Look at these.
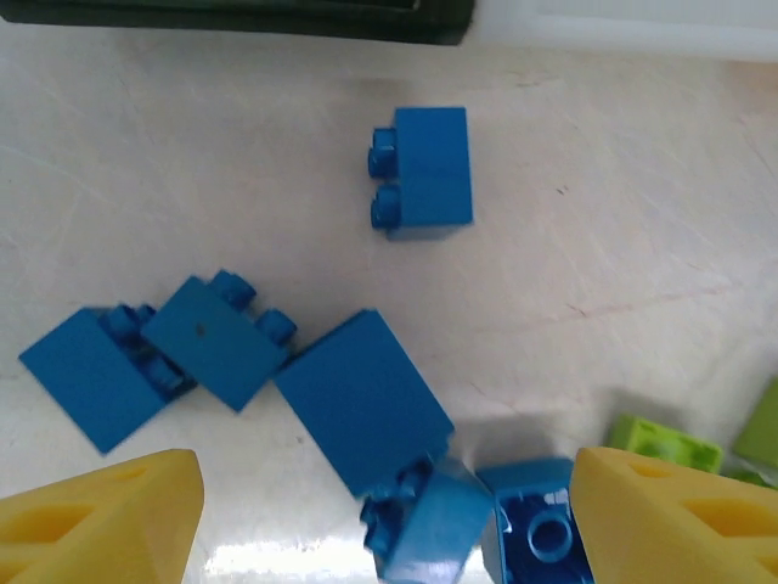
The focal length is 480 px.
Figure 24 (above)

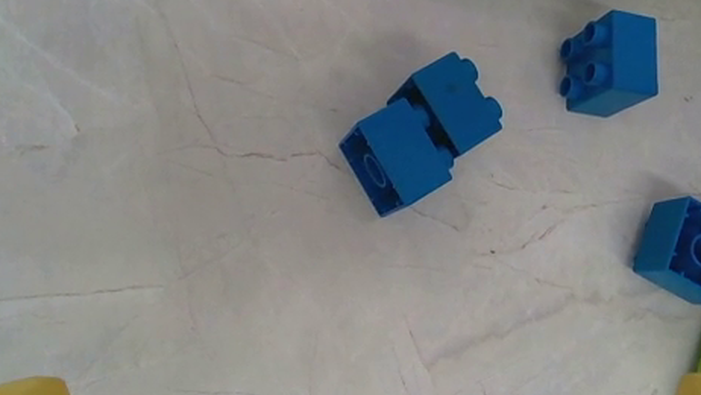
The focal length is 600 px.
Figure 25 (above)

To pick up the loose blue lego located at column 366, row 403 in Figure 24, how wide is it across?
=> 3.1 cm.
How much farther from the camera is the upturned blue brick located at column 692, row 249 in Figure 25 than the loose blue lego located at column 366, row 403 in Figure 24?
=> 10.4 cm.
